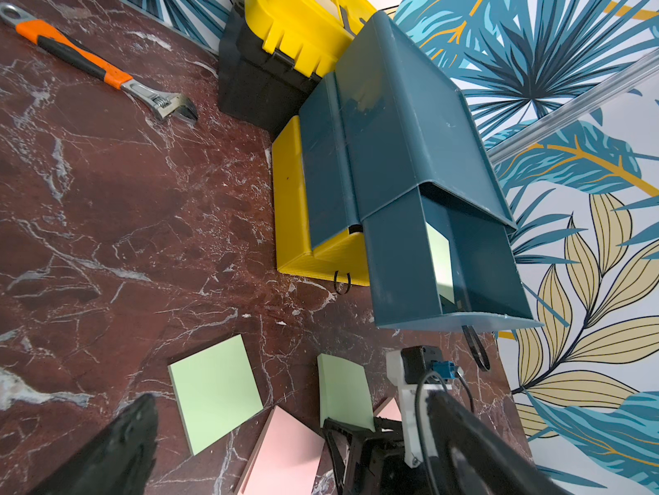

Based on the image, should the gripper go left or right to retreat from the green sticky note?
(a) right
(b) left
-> a
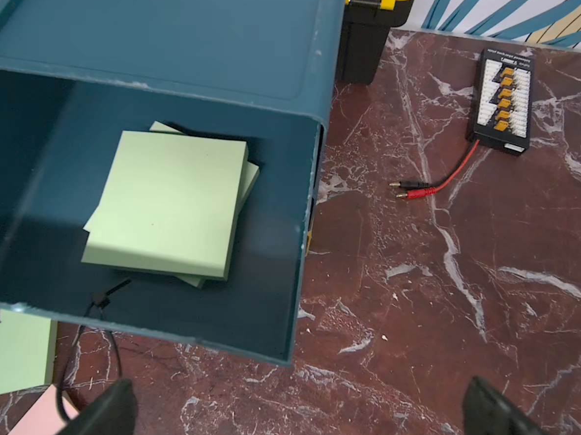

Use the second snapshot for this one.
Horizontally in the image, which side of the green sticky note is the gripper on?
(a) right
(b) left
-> a
